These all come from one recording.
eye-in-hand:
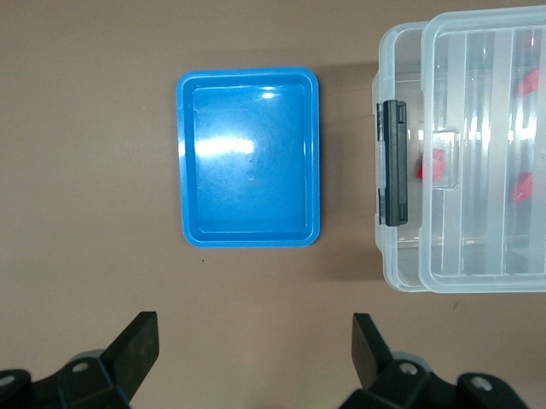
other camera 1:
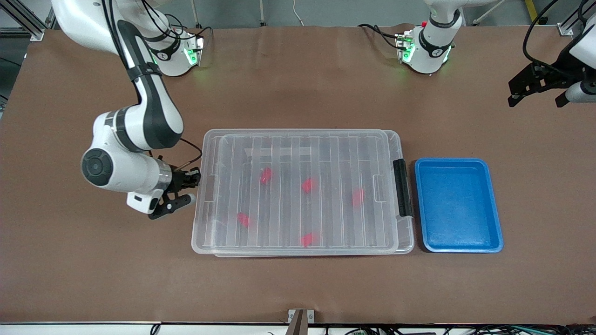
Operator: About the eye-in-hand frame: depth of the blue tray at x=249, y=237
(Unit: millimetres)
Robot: About 658 millimetres.
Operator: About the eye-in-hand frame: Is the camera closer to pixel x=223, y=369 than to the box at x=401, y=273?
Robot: No.
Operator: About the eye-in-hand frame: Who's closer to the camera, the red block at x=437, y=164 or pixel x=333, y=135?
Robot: The red block at x=437, y=164.
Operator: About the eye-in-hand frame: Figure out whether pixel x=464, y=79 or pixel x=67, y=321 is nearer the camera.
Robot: Pixel x=464, y=79.
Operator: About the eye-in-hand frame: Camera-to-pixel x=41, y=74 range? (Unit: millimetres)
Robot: About 647 millimetres.
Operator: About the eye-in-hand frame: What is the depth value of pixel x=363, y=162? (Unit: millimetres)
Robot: About 643 millimetres.
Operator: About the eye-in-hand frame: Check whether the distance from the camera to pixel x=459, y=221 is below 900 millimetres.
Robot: Yes.
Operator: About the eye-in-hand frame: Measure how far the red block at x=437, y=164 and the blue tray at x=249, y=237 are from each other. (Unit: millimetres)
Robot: About 361 millimetres.
